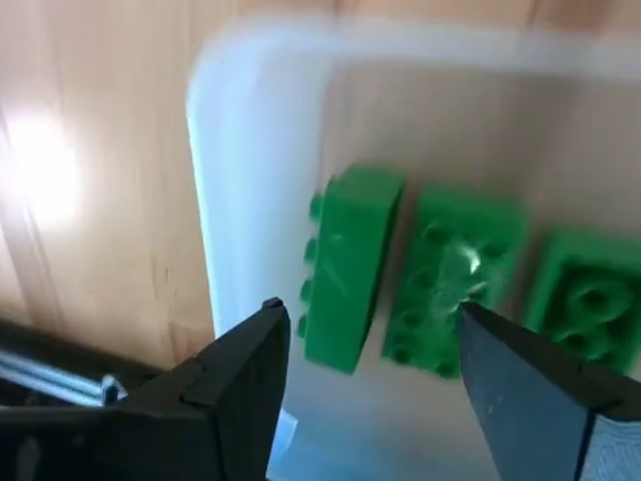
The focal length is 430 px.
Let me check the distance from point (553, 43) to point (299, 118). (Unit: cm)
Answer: ~7.8 centimeters
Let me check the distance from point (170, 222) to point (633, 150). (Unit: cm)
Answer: ~16.7 centimeters
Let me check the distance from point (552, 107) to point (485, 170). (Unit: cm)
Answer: ~2.5 centimeters
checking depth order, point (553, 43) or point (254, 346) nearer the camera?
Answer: point (254, 346)
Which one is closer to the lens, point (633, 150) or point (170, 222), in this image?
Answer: point (633, 150)
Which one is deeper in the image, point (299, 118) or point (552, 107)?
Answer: point (299, 118)
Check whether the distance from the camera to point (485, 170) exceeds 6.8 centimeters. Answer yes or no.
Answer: yes
